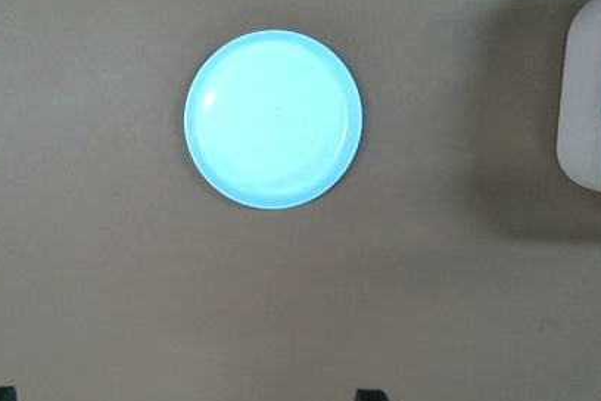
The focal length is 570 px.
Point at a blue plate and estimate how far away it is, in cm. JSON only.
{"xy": [273, 118], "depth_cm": 60.8}
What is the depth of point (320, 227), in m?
0.63
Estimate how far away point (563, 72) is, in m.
0.59
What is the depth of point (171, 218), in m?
0.64
